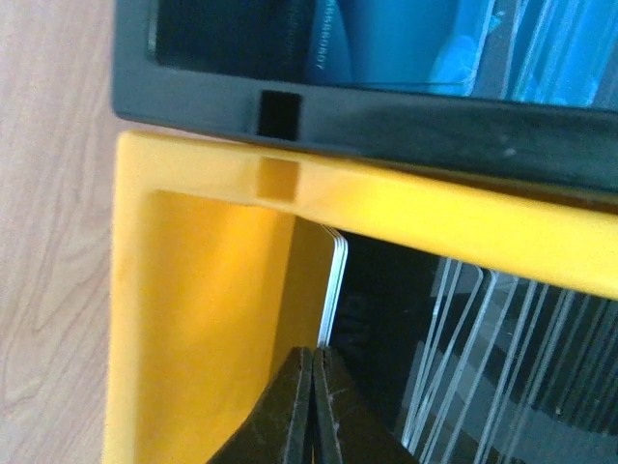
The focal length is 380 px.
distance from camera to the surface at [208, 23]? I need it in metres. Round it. Roughly 0.08 metres from the viewpoint.
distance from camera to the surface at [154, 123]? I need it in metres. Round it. Roughly 0.07 metres from the viewpoint.
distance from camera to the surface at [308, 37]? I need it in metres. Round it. Roughly 0.12 metres from the viewpoint.
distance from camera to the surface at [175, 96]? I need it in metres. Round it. Roughly 0.06 metres from the viewpoint.
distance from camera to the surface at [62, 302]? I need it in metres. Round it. Roughly 0.20 metres from the viewpoint.
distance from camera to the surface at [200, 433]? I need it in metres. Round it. Roughly 0.10 metres from the viewpoint.
